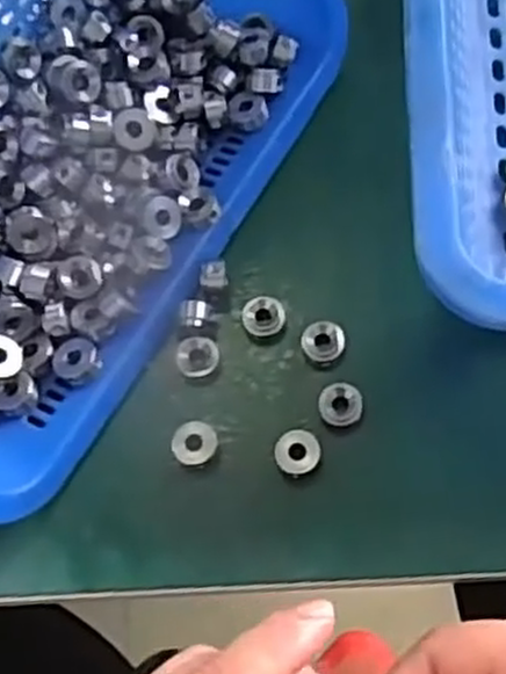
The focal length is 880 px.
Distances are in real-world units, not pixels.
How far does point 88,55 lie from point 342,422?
0.713ft

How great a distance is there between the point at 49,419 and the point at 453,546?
0.19 m

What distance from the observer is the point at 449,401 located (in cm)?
40.4

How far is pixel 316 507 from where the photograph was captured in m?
0.39

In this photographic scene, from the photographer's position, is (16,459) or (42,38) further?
(42,38)

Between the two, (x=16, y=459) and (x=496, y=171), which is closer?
(x=16, y=459)

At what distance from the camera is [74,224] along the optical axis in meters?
0.42

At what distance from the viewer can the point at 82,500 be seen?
15.70 inches

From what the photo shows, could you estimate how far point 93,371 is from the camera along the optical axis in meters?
0.40

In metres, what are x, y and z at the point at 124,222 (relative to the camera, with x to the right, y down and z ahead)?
(-0.059, -0.053, 0.415)

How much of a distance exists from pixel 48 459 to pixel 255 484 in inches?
3.57

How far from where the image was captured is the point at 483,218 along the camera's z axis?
1.368ft

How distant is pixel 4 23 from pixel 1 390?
171 mm

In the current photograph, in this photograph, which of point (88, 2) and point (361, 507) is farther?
point (88, 2)

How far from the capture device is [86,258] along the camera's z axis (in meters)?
0.41

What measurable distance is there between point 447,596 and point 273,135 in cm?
32.2

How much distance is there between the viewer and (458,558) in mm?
384

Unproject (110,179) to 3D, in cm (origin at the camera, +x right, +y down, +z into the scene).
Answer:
(-6.8, -7.6, 43.0)

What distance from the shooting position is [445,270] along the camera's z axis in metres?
0.31

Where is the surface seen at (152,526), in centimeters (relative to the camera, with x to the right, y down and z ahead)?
(-4.4, 8.3, 39.0)

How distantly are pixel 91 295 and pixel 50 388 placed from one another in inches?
1.80
